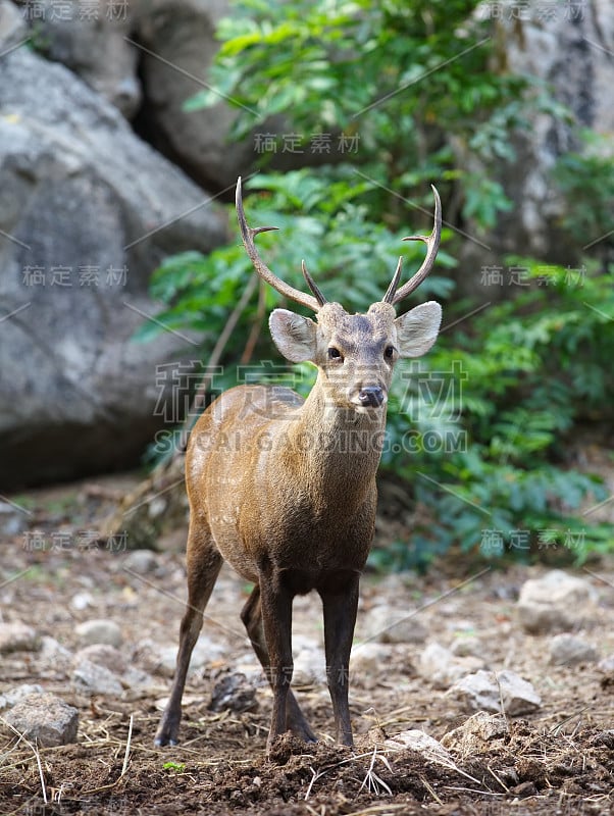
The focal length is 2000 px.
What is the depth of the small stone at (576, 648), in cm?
1111.7
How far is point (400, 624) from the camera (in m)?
12.41
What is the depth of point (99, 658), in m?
10.67
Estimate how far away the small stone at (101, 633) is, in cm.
1178.9
